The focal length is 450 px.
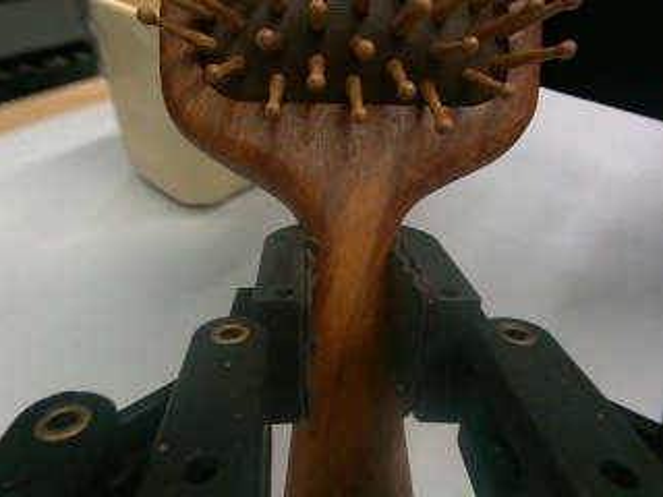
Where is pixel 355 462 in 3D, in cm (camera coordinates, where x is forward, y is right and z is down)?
(8.2, 0.4, 3.9)

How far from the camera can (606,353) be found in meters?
0.223

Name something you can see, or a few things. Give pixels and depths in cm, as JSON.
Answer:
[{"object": "brush handle", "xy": [353, 174], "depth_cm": 8.6}]

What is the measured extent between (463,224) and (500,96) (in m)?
0.211

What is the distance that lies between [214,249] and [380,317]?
0.182m

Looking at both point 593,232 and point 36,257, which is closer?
point 36,257

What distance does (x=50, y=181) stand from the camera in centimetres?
28.8

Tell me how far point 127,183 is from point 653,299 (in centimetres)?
32.1

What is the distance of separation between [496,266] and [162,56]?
0.224 m

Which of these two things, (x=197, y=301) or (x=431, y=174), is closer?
(x=431, y=174)

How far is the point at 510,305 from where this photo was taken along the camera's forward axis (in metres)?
0.241

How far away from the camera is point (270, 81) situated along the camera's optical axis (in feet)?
0.268

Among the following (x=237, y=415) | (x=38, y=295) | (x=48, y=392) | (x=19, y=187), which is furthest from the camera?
(x=19, y=187)

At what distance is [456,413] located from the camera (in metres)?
0.077

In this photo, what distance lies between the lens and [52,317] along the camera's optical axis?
0.208 m

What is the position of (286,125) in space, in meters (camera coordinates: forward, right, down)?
(0.084, -0.009, -0.023)

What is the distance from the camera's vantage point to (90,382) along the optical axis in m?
0.186

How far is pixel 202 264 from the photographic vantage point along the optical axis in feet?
0.799
